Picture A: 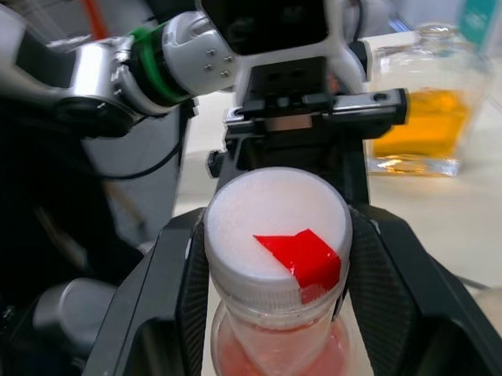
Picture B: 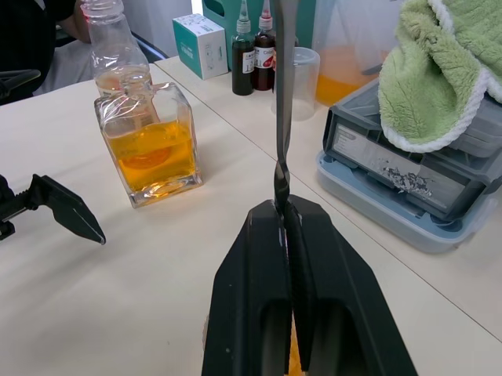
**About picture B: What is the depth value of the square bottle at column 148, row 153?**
About 319 millimetres.

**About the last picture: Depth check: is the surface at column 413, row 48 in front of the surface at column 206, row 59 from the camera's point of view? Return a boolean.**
True

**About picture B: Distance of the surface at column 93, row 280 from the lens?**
About 292 millimetres.

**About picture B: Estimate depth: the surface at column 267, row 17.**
About 484 millimetres.

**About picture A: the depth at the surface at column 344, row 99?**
About 145 millimetres.

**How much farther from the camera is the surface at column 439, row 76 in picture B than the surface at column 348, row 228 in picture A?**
184 millimetres.

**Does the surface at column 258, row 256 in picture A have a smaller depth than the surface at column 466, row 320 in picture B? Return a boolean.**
True

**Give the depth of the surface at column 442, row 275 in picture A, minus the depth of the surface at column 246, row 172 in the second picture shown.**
-341 millimetres.

